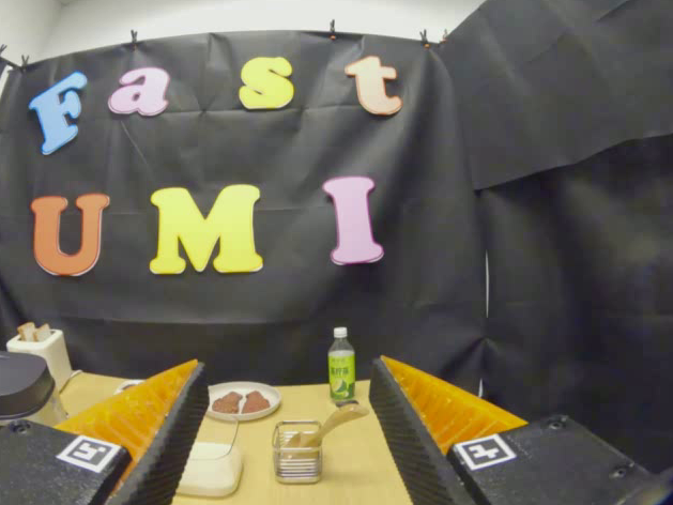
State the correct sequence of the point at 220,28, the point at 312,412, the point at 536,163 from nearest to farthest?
the point at 312,412 < the point at 536,163 < the point at 220,28

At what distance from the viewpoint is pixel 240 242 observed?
101.6 cm

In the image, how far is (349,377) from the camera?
0.756 metres

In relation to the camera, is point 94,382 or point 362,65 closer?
point 94,382

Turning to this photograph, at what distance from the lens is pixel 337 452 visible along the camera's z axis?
21.36 inches

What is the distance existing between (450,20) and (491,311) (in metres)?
1.658

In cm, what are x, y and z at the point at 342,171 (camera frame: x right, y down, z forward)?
(2.5, -29.6, 108.2)

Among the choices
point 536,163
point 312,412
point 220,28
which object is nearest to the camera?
point 312,412

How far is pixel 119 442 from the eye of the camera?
0.252 ft

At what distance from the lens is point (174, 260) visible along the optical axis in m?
0.962

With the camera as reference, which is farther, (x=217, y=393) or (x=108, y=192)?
(x=108, y=192)

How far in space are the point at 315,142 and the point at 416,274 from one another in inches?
23.25

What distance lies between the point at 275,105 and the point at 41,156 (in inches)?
35.21

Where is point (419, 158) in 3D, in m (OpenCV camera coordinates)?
(0.296, -0.359, 1.118)

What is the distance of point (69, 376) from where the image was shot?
69.8 cm

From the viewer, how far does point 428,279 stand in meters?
1.077

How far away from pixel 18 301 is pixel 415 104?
163.0cm

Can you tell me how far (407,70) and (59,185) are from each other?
139.3cm

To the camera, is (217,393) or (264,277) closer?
(217,393)

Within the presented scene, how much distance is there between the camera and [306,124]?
109.0cm

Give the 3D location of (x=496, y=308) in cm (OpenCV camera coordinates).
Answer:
(53.6, 21.5, 103.4)

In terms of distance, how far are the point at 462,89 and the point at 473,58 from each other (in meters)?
0.152

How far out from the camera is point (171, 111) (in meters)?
0.970
